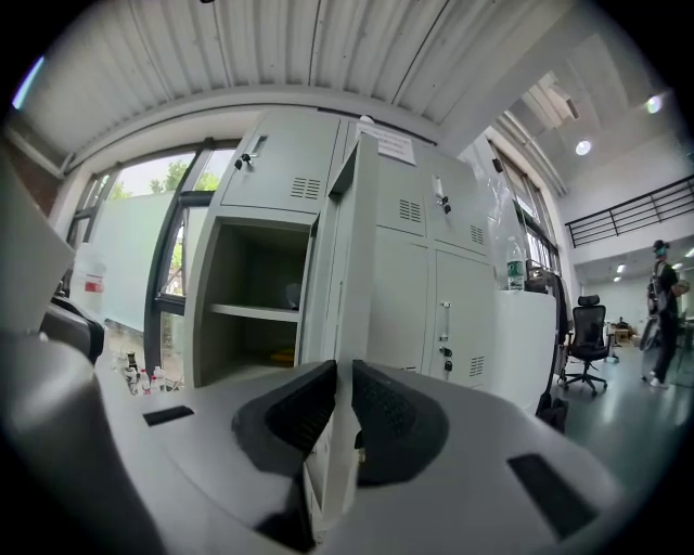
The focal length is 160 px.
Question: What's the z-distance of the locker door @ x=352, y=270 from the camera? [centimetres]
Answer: Looks like 12.0 cm.

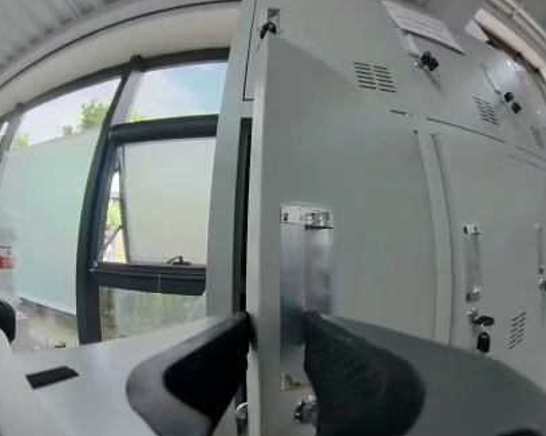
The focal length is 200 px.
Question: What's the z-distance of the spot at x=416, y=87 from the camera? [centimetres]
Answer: Looks like 26.6 cm.

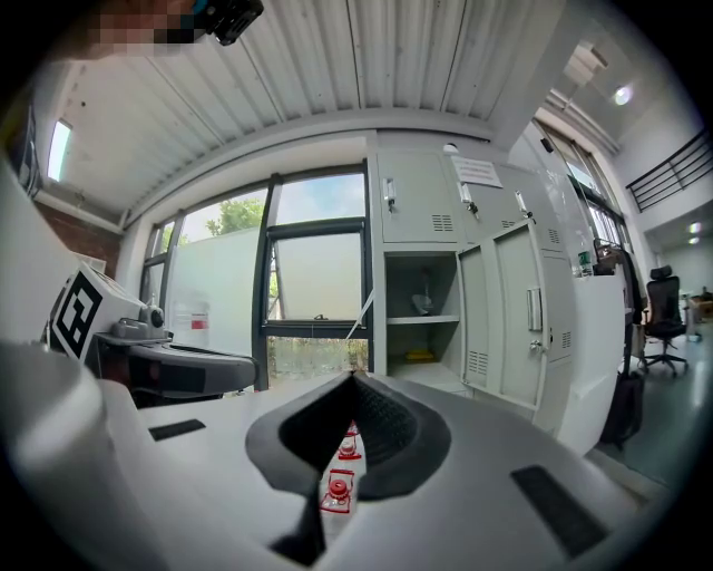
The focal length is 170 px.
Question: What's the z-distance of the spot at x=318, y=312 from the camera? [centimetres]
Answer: Looks like 142.6 cm.

